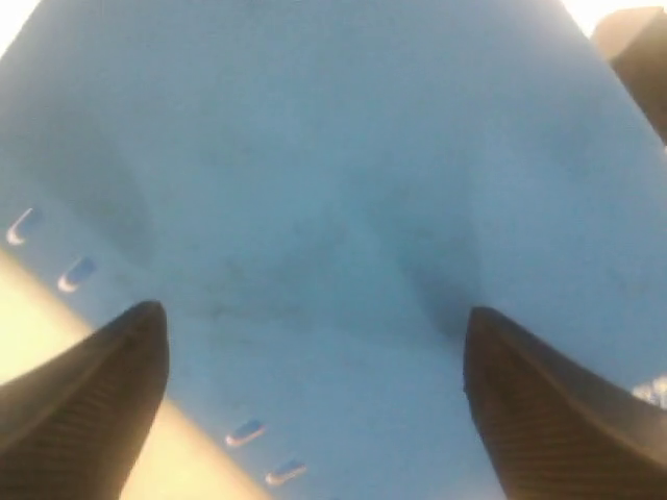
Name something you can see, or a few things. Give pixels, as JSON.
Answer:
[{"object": "cover", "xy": [334, 209]}]

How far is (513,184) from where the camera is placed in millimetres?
123

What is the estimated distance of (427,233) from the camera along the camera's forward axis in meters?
0.129

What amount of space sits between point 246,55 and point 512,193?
7.2 cm

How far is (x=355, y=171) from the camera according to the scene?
0.419 feet

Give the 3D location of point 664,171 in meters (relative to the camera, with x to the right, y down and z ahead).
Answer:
(0.075, -0.012, 0.116)

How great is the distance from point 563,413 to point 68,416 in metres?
0.074

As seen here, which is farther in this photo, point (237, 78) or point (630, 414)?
point (237, 78)

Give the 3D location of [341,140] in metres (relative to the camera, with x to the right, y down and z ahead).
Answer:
(0.002, -0.021, 0.126)

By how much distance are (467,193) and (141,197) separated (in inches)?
3.40

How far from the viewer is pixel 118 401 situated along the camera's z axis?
0.092m

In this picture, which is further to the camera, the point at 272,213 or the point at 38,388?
the point at 272,213

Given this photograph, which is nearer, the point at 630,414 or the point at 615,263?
the point at 630,414

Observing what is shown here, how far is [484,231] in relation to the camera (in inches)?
5.01

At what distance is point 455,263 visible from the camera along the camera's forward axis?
0.131 meters

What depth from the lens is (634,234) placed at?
0.398 feet

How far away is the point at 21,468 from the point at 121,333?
0.036 meters

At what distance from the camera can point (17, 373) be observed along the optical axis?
15.8 centimetres
